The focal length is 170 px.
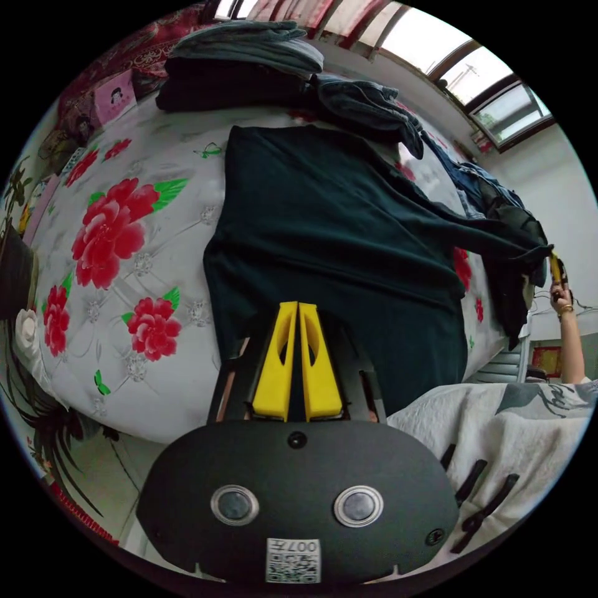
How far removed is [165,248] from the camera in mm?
204

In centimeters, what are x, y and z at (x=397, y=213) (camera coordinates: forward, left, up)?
(31.8, -20.6, 19.5)

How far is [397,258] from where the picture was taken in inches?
11.43

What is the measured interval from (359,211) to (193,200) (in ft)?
0.952

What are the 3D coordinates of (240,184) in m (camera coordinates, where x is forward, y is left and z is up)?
(0.228, 0.096, 0.187)

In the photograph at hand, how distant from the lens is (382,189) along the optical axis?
32.5 centimetres

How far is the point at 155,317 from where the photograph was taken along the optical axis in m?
0.190

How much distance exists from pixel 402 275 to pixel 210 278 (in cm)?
32.1

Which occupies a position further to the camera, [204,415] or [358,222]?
[358,222]

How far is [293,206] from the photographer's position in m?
0.251

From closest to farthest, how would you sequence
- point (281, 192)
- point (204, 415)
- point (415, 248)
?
point (204, 415)
point (281, 192)
point (415, 248)

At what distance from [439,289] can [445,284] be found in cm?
2.9

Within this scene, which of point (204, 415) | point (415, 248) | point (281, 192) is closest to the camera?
point (204, 415)

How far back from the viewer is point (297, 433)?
0.162ft

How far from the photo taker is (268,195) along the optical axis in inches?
9.48

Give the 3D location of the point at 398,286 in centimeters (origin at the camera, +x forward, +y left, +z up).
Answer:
(29.0, -17.5, 3.2)

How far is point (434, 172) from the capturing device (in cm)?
47.9

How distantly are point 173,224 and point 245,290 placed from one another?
0.531 feet

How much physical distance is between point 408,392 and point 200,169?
22.10 inches

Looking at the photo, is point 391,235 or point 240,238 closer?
point 240,238

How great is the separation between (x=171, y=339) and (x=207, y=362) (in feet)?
0.194

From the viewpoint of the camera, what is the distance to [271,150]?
25.8cm
